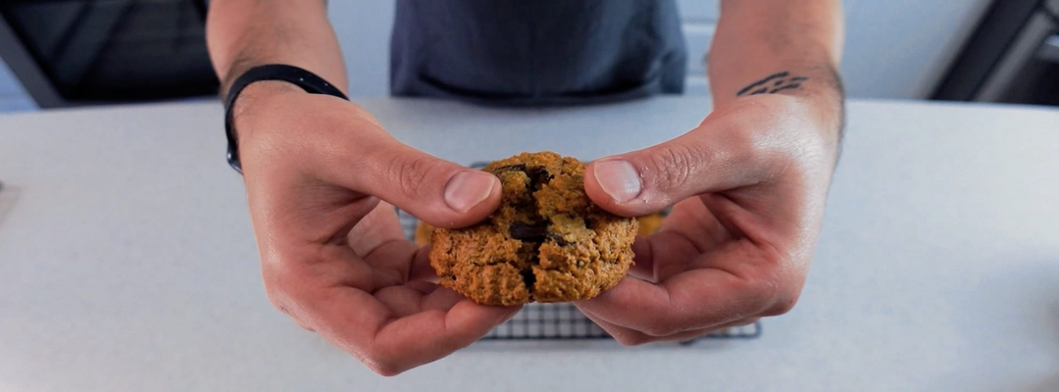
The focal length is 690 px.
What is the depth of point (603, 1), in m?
0.469
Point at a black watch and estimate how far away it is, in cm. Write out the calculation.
Position in the image: (270, 75)
Endpoints: (225, 125), (308, 71)
Apparent size = √((308 - 225)² + (125 - 71)²) = 99 px
Physical size ≈ 5.5 cm
Depth = focal length × physical size / apparent size = 690 × 5.5 / 99 = 38.3 cm
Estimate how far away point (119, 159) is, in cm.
50.9
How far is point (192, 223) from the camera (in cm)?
46.5
